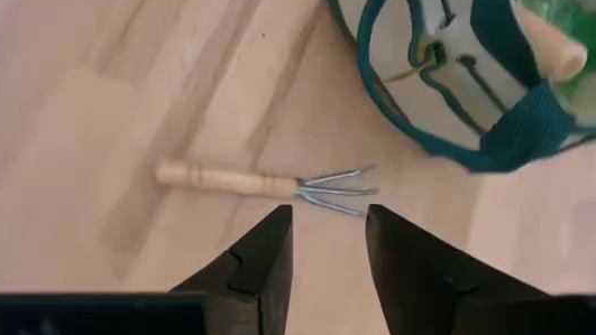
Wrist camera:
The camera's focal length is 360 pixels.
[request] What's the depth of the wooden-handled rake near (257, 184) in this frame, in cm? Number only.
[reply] 24.6
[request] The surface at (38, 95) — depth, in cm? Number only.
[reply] 22.5
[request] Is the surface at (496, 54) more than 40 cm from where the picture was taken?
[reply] No
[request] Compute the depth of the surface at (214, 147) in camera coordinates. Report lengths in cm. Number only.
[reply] 25.3
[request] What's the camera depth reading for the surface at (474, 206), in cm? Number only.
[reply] 31.1
